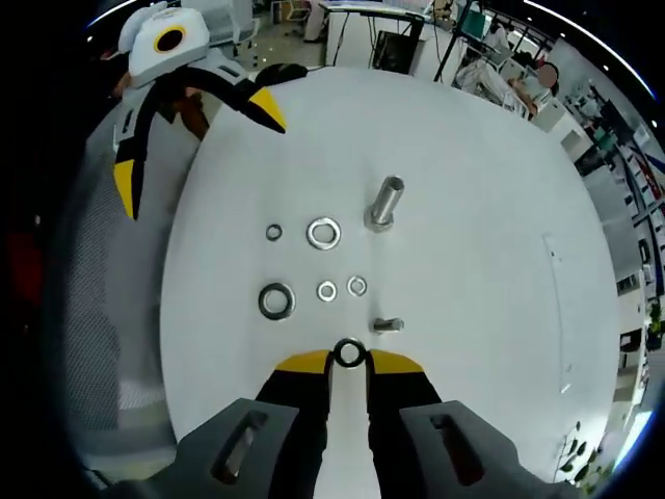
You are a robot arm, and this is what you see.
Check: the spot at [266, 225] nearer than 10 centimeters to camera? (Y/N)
N
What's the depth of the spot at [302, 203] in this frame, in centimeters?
~23.7 centimeters
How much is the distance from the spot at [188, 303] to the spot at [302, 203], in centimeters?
~16.8 centimeters
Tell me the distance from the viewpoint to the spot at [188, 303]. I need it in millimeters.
~189 millimeters
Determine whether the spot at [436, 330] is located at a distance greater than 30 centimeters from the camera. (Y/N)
N
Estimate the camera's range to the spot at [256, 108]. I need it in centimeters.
~15.6 centimeters
